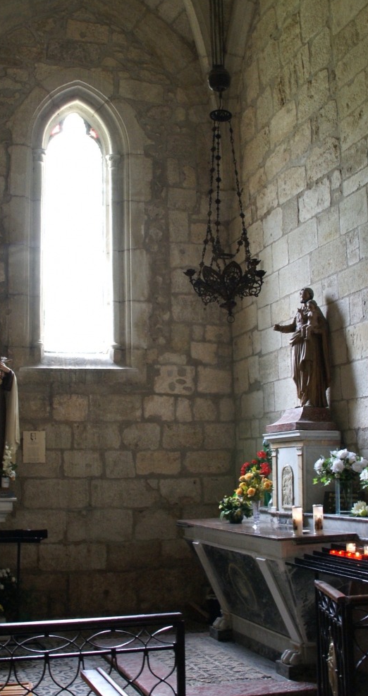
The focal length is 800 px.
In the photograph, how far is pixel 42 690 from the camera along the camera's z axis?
16.8 feet

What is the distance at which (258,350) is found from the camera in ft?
24.7

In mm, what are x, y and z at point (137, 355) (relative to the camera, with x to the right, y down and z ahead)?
(-455, 66, 7767)

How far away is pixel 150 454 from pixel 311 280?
94.8 inches

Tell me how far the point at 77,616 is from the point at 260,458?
83.9 inches

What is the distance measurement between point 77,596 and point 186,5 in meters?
5.75

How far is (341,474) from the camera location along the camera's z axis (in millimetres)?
5480

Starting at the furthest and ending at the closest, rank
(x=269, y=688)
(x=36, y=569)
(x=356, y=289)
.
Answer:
(x=36, y=569), (x=356, y=289), (x=269, y=688)

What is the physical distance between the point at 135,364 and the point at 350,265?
2.64 metres

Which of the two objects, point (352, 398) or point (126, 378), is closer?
point (352, 398)

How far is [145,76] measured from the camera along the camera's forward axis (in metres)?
8.31

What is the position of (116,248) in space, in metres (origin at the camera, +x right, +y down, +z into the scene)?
(-0.68, -1.00, 8.02)

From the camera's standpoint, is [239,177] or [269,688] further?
[239,177]

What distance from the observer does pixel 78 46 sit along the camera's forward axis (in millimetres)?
8107

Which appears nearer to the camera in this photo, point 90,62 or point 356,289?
point 356,289

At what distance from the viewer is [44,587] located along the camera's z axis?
23.5ft

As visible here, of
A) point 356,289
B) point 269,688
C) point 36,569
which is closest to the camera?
point 269,688

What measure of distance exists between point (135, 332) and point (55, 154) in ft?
6.83

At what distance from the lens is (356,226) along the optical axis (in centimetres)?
578

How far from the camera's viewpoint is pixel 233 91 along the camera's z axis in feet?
26.9

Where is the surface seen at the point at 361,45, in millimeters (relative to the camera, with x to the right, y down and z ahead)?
(1287, -2194, 5762)

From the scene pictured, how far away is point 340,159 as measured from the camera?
6022mm

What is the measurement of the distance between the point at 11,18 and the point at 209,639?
6.06 meters
